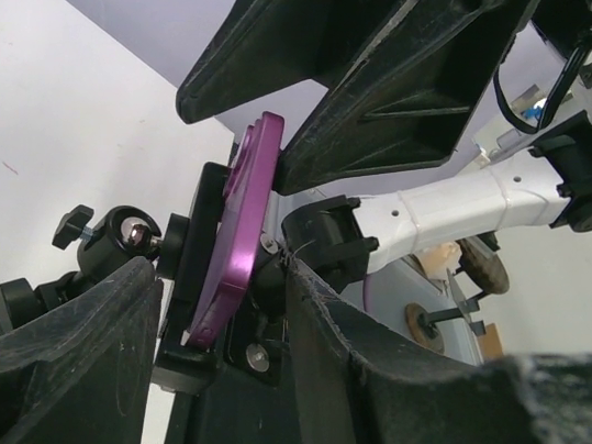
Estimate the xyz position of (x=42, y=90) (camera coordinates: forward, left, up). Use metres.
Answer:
(0.462, 0.263, 0.136)

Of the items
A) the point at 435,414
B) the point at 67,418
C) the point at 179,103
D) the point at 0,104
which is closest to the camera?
the point at 435,414

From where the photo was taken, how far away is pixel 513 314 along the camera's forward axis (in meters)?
2.623

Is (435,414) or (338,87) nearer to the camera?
(435,414)

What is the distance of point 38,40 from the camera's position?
1.635ft

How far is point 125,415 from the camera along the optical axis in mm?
102

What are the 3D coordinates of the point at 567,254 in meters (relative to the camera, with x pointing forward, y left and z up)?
(2.576, -1.351, -0.161)

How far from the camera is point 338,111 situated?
0.152 m

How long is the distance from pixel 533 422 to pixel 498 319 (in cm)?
286.6

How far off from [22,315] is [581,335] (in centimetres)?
268.7

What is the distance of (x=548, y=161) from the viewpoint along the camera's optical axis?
483 millimetres

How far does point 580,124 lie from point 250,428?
417 mm

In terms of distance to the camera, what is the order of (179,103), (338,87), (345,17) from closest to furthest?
(338,87)
(179,103)
(345,17)

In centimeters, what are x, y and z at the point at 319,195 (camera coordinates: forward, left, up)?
(80.6, -3.5, 4.5)

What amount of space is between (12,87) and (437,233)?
434mm

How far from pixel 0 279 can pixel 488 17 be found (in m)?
0.346

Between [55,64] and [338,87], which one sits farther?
[55,64]

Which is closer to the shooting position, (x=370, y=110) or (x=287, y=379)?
(x=370, y=110)

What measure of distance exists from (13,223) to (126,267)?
0.298 meters

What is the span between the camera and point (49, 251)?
374 mm

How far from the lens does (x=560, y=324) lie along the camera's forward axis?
8.138 ft

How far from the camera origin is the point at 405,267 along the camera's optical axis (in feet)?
2.954

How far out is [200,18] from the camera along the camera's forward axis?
63.9 cm
